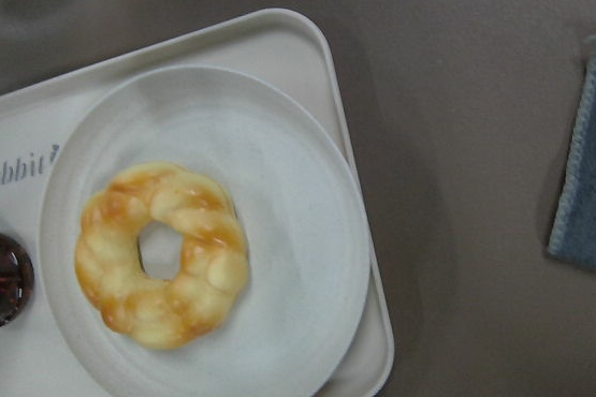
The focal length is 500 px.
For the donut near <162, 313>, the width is 10.3 cm.
